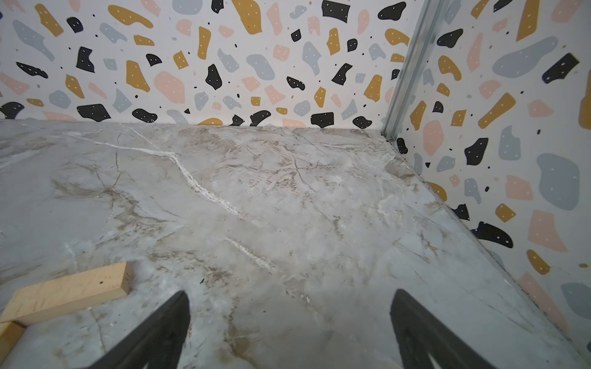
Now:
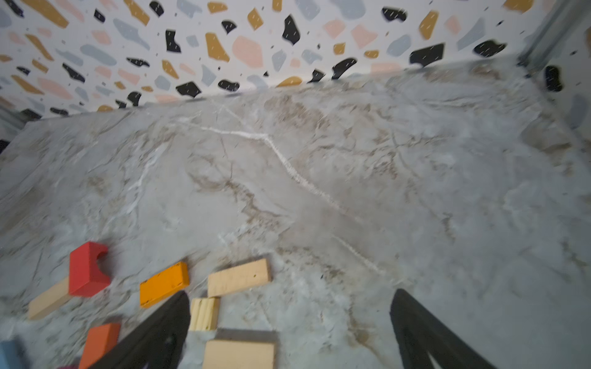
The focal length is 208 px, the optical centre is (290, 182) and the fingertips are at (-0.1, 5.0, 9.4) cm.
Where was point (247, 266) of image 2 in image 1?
[94, 271]
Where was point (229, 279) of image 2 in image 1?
[55, 291]
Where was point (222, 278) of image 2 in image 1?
[42, 291]
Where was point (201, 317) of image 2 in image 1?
out of view
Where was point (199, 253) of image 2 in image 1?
[18, 268]
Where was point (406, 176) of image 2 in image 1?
[303, 189]
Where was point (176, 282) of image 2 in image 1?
out of view
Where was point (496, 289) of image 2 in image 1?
[378, 274]
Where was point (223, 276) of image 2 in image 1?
[46, 287]
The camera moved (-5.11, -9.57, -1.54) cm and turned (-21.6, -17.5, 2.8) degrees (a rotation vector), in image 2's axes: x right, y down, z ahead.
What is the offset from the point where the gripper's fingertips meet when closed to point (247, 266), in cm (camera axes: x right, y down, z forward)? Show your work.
Match in image 1: (94, 271)
Lens distortion: small
Without the rotation = (94, 271) rotated by (21.6, 17.5, -2.8) degrees = (200, 185)
Shift in y = 185 - 266 = -81 px
Pixels from centre = 185 - 182 = 3 px
Depth = (focal length × move down - pixels from centre × move ahead) / shift = (208 × (-9.57) - 3 × (-1.54)) / (-81) = (-1990.56 - (-4.62)) / (-81) = -1985.94 / (-81) = 24.5 cm
Right of the camera ≈ -5.1 cm
Down from the camera ≈ 9.3 cm
From the fingertips = (right, down, depth) - fingertips = (-5.1, 9.3, 24.5) - (-0.1, 5.0, 9.4) = (-5.0, 4.3, 15.1) cm
Between the fingers? no
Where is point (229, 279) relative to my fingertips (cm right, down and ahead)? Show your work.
Match in image 1: (55, 291)
Lens distortion: small
Without the rotation = (55, 291) rotated by (21.6, 17.5, -2.8) degrees = (181, 198)
Shift in y = 198 - 279 = -81 px
Pixels from centre = 198 - 182 = 16 px
Depth = (focal length × move down - pixels from centre × move ahead) / shift = (208 × (-9.57) - 16 × (-1.54)) / (-81) = (-1990.56 - (-24.64)) / (-81) = -1965.92 / (-81) = 24.3 cm
Right of the camera ≈ -7.1 cm
Down from the camera ≈ 10.6 cm
From the fingertips = (right, down, depth) - fingertips = (-7.1, 10.6, 24.3) - (-0.1, 5.0, 9.4) = (-7.0, 5.6, 14.9) cm
Between the fingers? no
